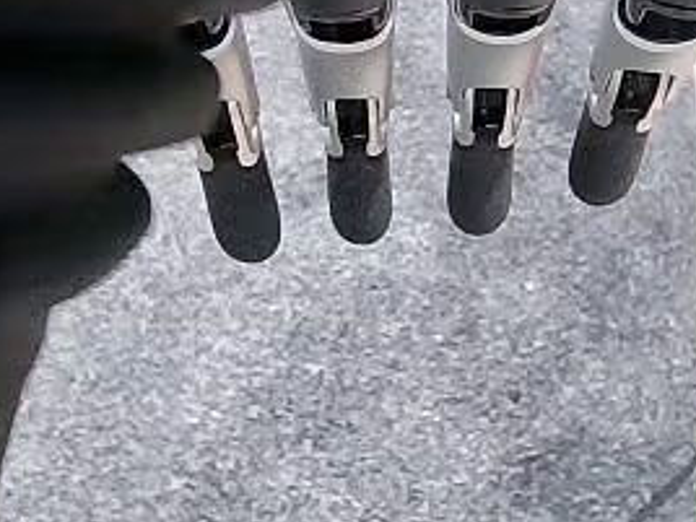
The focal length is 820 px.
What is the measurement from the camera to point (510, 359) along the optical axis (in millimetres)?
606

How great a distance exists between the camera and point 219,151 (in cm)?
15.3

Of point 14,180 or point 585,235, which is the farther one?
point 585,235

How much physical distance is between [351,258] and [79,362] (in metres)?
0.210

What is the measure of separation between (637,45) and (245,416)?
46.4 cm

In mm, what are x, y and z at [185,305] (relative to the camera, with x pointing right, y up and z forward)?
(-115, -33, 594)

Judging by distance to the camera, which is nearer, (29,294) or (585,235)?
(29,294)

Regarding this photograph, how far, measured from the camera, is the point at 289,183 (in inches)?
25.98

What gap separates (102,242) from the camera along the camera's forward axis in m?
0.064

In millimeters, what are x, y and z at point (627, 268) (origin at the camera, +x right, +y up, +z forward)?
(227, -6, 659)

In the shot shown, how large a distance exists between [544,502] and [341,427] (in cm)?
15.4

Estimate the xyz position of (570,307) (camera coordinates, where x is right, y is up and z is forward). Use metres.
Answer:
(0.175, -0.036, 0.635)

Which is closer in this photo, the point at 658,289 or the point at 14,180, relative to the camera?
the point at 14,180

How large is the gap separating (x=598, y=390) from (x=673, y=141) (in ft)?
0.860

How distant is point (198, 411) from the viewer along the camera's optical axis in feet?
1.831

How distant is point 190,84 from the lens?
70mm

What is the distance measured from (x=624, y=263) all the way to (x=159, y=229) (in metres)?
0.365

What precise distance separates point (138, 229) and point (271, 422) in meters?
0.506

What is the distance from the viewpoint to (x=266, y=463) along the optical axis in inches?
21.54

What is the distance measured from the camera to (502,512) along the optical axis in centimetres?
54.7

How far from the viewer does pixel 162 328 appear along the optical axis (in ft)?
1.911
